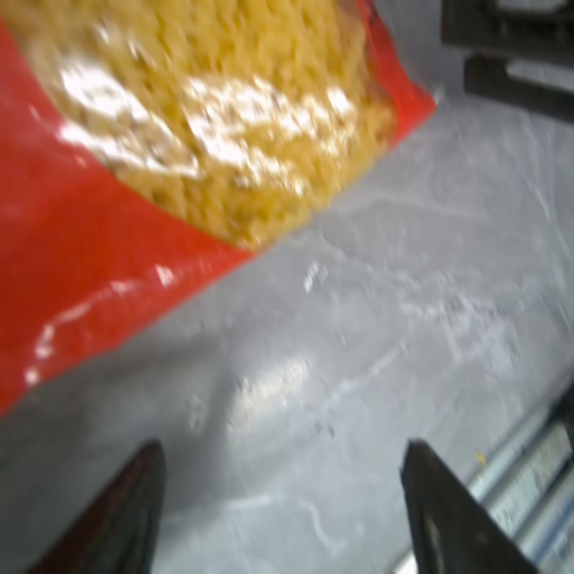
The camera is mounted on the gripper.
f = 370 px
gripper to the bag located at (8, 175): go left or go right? Left
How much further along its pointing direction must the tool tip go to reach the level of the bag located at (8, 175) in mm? 18 mm
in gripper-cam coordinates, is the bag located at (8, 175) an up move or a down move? Up
